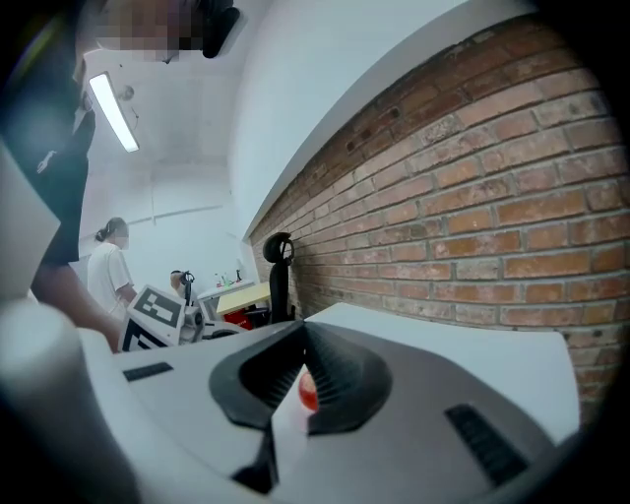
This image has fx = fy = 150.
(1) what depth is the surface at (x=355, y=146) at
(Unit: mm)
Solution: 439 mm
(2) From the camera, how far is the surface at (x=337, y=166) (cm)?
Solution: 53.4 cm
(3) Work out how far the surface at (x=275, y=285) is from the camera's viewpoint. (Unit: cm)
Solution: 69.0 cm
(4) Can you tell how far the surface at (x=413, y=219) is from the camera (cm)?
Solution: 35.3 cm
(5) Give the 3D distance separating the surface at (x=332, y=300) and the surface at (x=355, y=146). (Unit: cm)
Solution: 68.4 cm
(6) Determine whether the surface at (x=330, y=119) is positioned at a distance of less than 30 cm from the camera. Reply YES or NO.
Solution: NO
